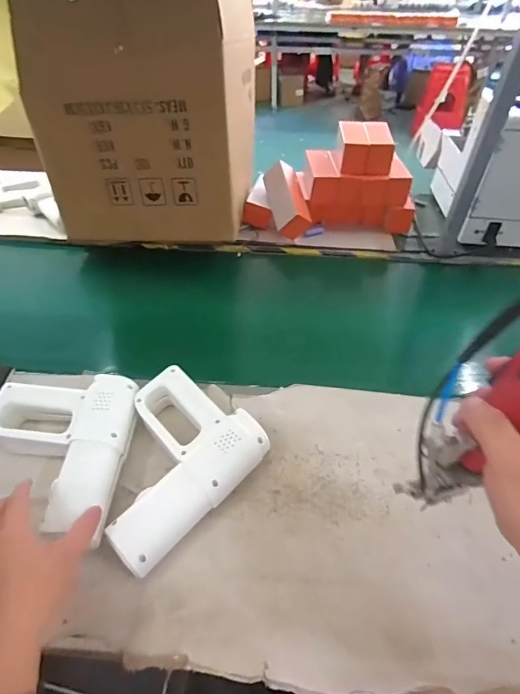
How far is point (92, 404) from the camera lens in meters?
0.53

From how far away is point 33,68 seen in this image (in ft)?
2.20

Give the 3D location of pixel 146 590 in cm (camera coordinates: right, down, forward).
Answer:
(-12.2, 26.2, 43.3)

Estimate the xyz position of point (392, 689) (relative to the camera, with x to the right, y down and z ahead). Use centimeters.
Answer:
(12.7, 32.8, 38.6)

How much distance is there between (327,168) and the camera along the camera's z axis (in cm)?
95.4

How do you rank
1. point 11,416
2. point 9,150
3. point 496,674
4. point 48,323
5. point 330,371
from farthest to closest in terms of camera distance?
point 9,150 → point 330,371 → point 48,323 → point 11,416 → point 496,674

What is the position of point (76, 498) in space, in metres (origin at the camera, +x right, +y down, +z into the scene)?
(-0.206, 0.170, 0.452)

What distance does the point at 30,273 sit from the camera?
2.939ft

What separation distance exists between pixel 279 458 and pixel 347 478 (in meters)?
0.09

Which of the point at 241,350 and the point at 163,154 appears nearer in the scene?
the point at 163,154

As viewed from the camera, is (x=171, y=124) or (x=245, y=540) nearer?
(x=245, y=540)

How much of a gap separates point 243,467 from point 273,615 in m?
0.15

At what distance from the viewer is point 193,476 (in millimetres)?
469

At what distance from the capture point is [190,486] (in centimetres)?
46.2

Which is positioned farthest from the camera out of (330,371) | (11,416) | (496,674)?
(330,371)

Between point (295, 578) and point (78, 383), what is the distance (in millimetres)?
417

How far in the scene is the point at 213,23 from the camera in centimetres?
63.7

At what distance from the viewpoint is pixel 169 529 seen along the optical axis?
1.440ft

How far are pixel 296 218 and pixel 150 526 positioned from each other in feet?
2.30

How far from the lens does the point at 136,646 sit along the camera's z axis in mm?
408

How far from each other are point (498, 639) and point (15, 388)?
641 mm

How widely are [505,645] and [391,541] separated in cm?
13.7

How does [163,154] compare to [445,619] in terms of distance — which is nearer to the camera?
[445,619]
